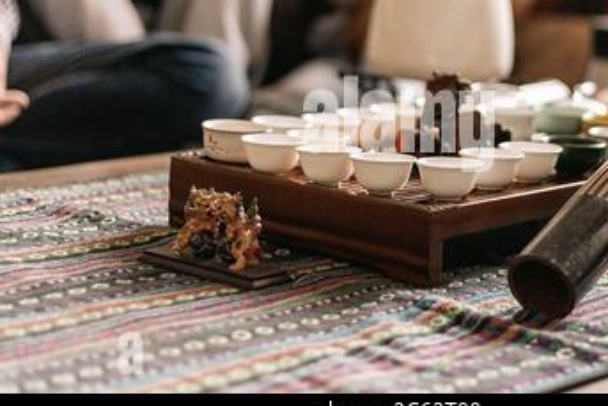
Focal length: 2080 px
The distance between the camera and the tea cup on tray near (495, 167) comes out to 185 centimeters.
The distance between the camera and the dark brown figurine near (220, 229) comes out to 178 centimeters.
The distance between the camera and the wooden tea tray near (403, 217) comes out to 178 centimeters.
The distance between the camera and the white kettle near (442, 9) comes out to 240 centimeters.
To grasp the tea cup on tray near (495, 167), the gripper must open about 5 centimeters.
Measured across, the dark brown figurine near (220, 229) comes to 7 centimeters.
